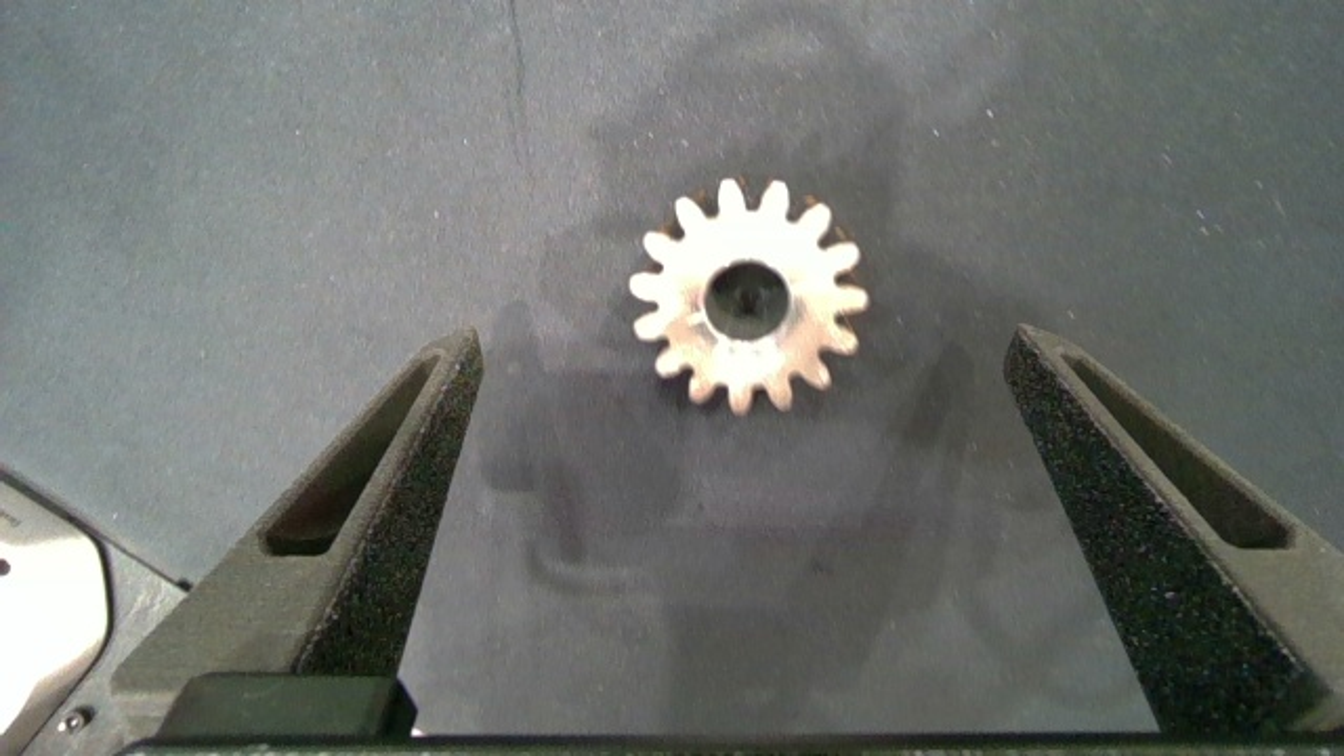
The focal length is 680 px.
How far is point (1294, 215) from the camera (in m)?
0.128
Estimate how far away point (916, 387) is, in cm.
14.8
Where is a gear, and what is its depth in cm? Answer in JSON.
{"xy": [752, 303], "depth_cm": 14.4}
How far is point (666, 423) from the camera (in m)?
0.157
